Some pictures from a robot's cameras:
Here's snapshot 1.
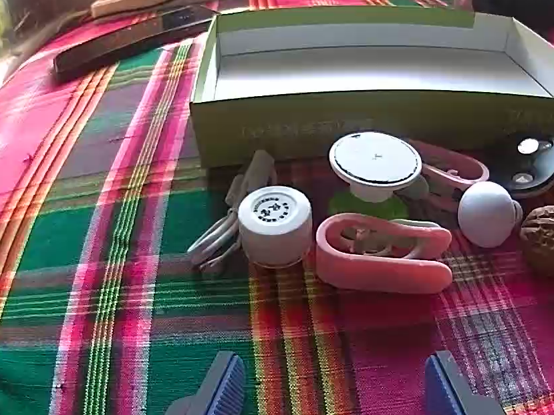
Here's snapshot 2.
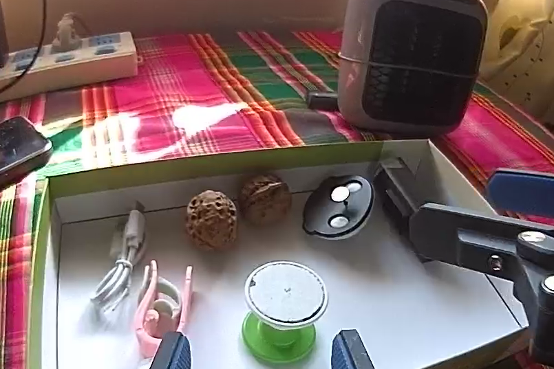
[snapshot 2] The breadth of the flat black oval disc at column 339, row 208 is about 1.5 in.
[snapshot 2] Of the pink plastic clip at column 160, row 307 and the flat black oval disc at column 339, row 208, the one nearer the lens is the pink plastic clip.
